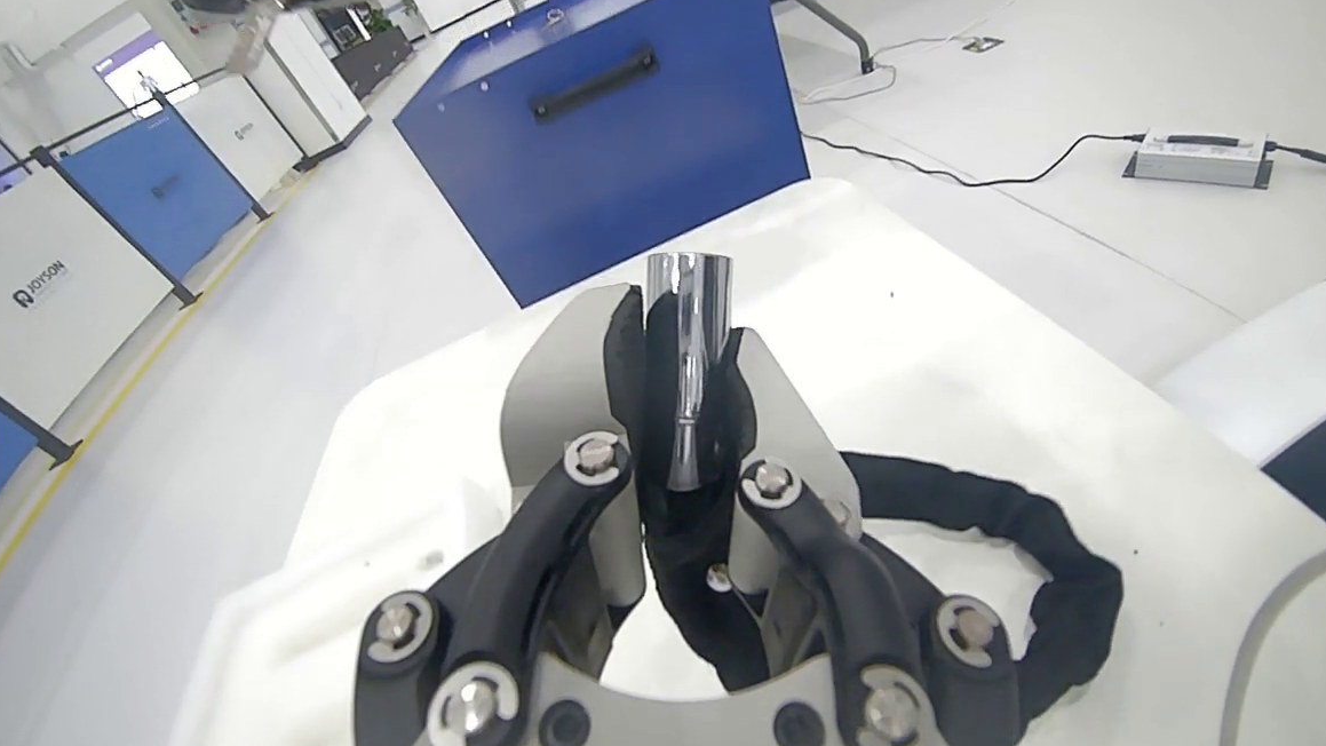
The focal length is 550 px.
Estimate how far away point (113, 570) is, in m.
1.59
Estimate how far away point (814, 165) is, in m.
2.01
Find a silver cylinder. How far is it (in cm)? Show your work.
Location: (688, 290)
Edges: (681, 491), (689, 253)
Span in pixels = sqrt((689 - 681)^2 + (491 - 253)^2) = 238 px
Actual span: about 5.0 cm
Depth = focal length * actual span / span in pixels = 550 * 5.0 / 238 = 11.6 cm
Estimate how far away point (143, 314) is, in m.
3.13
